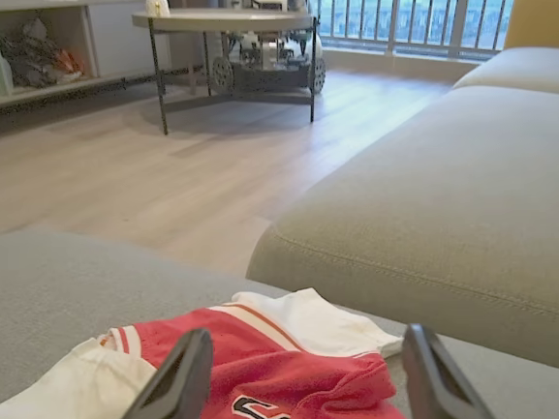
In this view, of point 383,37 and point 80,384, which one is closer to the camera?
point 80,384

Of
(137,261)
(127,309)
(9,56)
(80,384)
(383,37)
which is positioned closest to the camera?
(80,384)

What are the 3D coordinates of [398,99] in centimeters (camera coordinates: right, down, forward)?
(70.8, -63.9, 297.2)

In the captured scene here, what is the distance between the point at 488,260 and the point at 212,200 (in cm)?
116.0

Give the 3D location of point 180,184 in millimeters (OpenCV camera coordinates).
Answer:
(-336, -80, 1704)

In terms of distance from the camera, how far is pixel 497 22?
136.52 inches

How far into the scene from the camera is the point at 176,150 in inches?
79.97

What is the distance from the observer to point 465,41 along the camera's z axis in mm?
3611

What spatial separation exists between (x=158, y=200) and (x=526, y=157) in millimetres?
1117

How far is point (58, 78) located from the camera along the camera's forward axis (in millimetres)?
2459

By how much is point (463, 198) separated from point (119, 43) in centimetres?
240.0

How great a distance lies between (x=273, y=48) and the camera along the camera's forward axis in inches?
121.92

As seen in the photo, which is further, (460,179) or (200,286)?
(460,179)

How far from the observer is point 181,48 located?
3223mm

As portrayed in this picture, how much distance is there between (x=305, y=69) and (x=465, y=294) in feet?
8.663

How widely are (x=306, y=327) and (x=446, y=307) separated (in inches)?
8.34

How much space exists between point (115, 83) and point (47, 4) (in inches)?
33.32

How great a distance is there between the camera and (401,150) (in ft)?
2.680

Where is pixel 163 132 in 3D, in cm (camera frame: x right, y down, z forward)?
(-52.3, -33.9, 229.9)

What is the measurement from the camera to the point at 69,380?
279 mm

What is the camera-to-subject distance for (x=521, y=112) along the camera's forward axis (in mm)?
1071

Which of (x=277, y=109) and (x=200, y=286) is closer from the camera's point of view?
(x=200, y=286)

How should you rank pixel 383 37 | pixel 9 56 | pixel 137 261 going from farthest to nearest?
pixel 383 37, pixel 9 56, pixel 137 261
